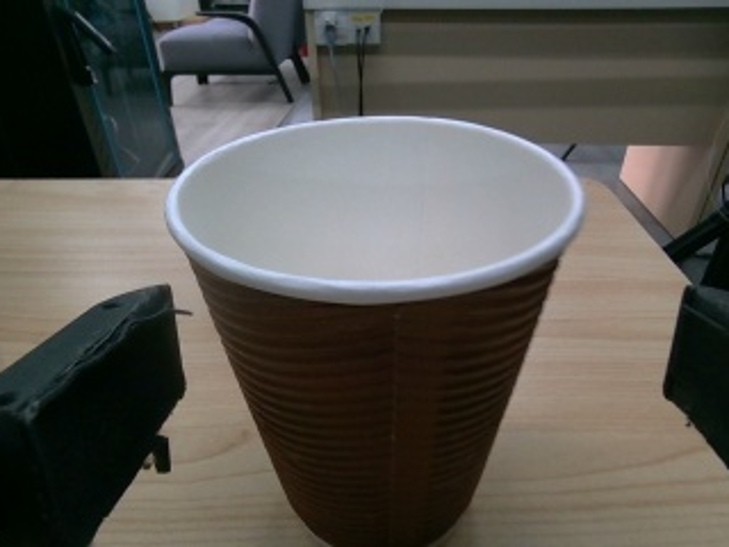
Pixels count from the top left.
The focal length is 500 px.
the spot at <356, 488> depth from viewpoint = 115 mm
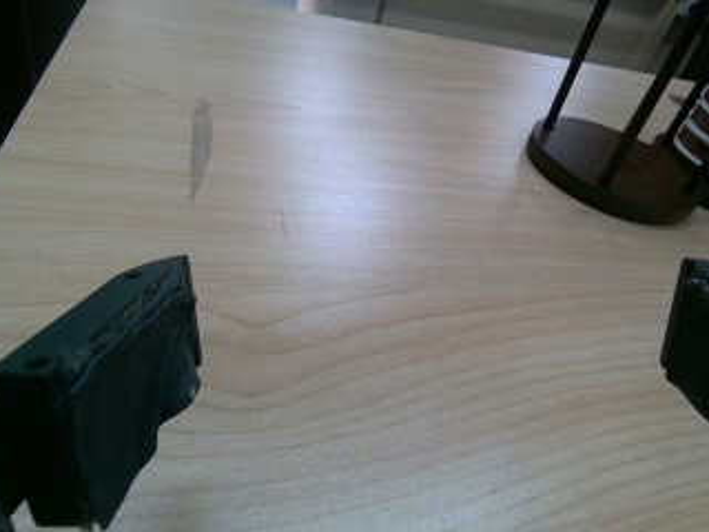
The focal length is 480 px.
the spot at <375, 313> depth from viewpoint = 169 mm
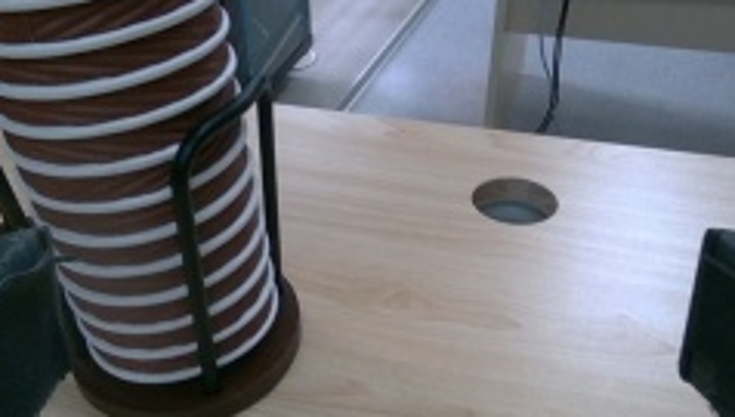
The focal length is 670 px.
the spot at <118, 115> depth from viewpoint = 202 mm
